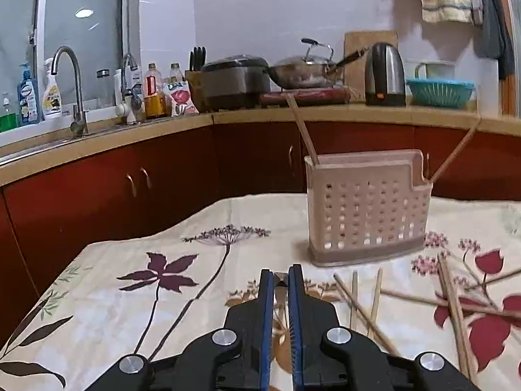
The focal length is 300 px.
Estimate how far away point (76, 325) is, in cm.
29.9
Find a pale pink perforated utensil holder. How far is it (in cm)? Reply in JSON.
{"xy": [368, 201], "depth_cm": 39.0}
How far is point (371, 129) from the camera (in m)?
0.836
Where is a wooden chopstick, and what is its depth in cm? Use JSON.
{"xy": [437, 303], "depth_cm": 31.4}
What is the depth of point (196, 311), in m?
0.337
